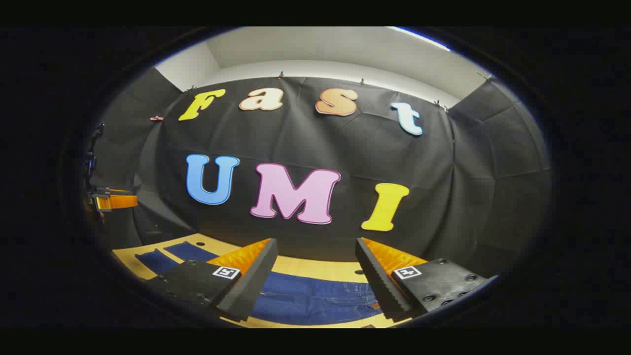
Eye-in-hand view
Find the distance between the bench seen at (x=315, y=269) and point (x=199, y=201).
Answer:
0.671 metres
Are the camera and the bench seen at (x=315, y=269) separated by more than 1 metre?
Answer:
no
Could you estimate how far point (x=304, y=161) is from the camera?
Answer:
0.621 metres
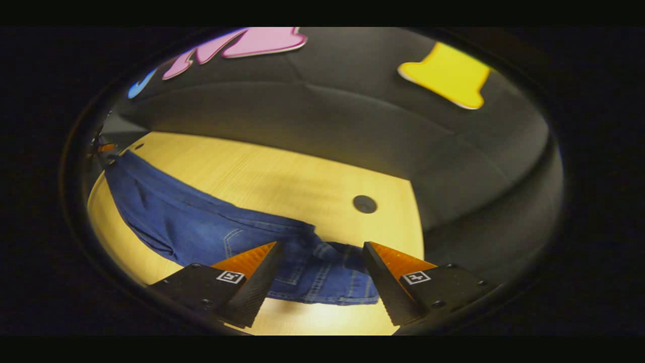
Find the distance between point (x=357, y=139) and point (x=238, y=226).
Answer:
0.250 metres
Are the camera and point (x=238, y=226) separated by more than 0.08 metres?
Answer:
yes
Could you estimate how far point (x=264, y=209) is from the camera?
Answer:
0.227 metres
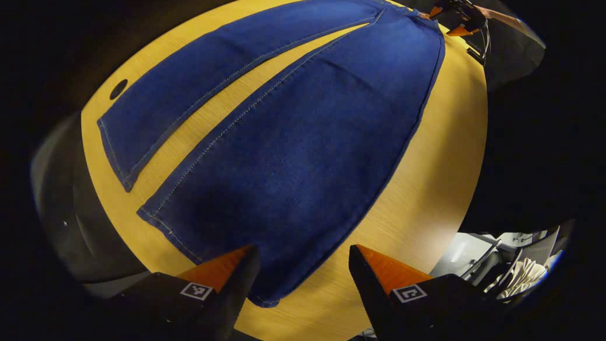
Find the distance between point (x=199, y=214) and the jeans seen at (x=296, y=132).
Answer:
0.132 metres
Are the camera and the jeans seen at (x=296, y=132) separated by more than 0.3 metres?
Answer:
no
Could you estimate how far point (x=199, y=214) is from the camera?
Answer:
0.157 metres
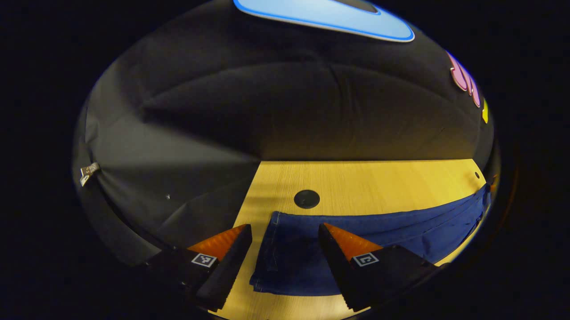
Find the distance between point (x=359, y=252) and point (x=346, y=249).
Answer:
0.011 metres
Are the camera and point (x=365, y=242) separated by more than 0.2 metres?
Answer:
no
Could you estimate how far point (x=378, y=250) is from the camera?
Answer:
0.063 metres
